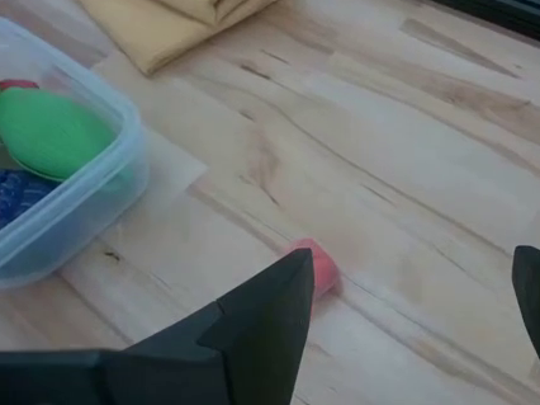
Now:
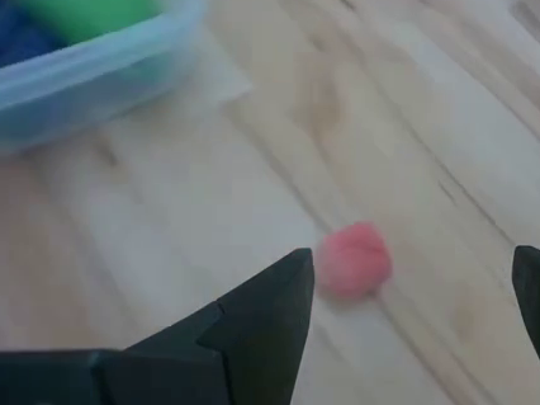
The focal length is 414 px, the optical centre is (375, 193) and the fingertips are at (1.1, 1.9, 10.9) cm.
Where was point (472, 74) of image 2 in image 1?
[380, 93]
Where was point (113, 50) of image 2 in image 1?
[91, 174]
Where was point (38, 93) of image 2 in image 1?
[47, 226]
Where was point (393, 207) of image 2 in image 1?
[338, 221]
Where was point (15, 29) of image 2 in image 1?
[21, 189]
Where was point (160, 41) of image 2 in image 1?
[124, 155]
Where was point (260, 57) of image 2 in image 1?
[206, 141]
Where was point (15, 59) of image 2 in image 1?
[24, 209]
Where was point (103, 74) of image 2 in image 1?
[90, 195]
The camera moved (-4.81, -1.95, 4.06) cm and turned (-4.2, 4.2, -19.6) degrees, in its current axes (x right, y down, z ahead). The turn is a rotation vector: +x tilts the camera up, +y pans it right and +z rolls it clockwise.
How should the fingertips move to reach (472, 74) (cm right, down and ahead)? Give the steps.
In image 1: (380, 93)
Lens distortion: small
With the camera's turn undone = (380, 93) rotated by (4.2, -4.2, 19.6) degrees = (389, 63)
Shift in x = 389 - 472 = -83 px
Pixels from centre = 389 - 375 = 14 px
Depth = (focal length * move right - pixels from centre * move ahead) / shift = (414 * (-4.81) - 14 * 4.06) / (-83) = (-1991.34 - 56.84) / (-83) = -2048.18 / (-83) = 24.7 cm
Right of the camera = (x - centre x) * depth / focal length = (472 - 375) * 24.7 / 414 = 5.8 cm
Down from the camera = (y - centre y) * depth / focal length = (74 - 193) * 24.7 / 414 = -7.1 cm
From the fingertips = (right, down, depth) - fingertips = (5.8, -7.1, 24.7) - (1.1, 1.9, 10.9) = (4.7, -9.0, 13.8) cm
Between the fingers? no
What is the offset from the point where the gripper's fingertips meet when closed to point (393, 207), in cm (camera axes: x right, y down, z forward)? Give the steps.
In image 1: (338, 221)
Lens distortion: small
With the camera's turn undone = (338, 221) rotated by (4.2, -4.2, 19.6) degrees = (306, 172)
Shift in x = 306 - 393 = -87 px
Pixels from centre = 306 - 375 = -69 px
Depth = (focal length * move right - pixels from centre * move ahead) / shift = (414 * (-4.81) - (-69) * 4.06) / (-87) = (-1991.34 - (-280.14)) / (-87) = -1711.2 / (-87) = 19.7 cm
Right of the camera = (x - centre x) * depth / focal length = (393 - 375) * 19.7 / 414 = 0.9 cm
Down from the camera = (y - centre y) * depth / focal length = (207 - 193) * 19.7 / 414 = 0.7 cm
From the fingertips = (right, down, depth) - fingertips = (0.9, 0.7, 19.7) - (1.1, 1.9, 10.9) = (-0.2, -1.2, 8.8) cm
Between the fingers? no
